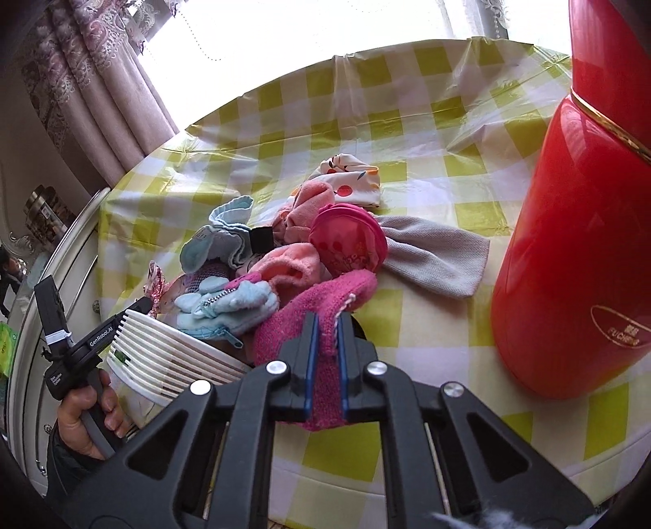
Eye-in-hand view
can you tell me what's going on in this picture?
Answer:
a black gripper is pointed at a pile of pink, blue and grey cloth items beside a white slatted basket on a table with a yellow-green checked cover, with a big shiny red container on the right and a hand holding another black gripper on the left.
Check whether the distance from the camera to the light blue plush pouch at (228, 305) exceeds 3 inches. True or false?
Answer:
True.
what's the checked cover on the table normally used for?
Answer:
it's used to cover a table and protect it from spills and scratches.
What distance separates the soft pink cloth at (293, 265) from the camera? (Unit: inches) Number only.
Answer:
8.1
What's the depth to the point at (509, 324)? (Unit: inches) Number only.
Answer:
4.7
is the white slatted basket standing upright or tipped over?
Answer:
it's tipped over on its side.
